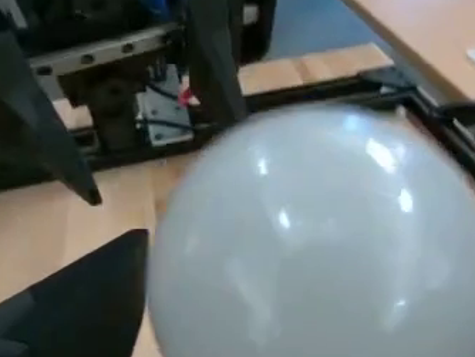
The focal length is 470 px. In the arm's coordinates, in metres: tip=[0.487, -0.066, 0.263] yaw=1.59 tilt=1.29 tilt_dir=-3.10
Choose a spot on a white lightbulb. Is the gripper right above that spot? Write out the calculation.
White lightbulb: at (322, 258)
Spot straight below the gripper: (300, 249)
Gap right in the picture ≈ 0.001 m
Gap up in the picture ≈ -0.029 m
Picture right, in the arm's axes = (cos(yaw), sin(yaw)) = (cos(1.59), sin(1.59)) = (-0.019, 1.000)
Picture up, in the arm's axes = (-sin(yaw), cos(yaw)) = (-1.000, -0.019)
Move = gap right × picture right + gap up × picture up = 0.001 × (-0.019, 1.000) + (-0.029) × (-1.000, -0.019) = (0.029, 0.002) m
Target = tip + move = (0.487, -0.066) + (0.029, 0.002) = (0.516, -0.064) m
Distance to move = √(0.029² + 0.002²) = 0.029 m
Lined up (within 0.02 m)? 0.029 ≥ 0.02, so no
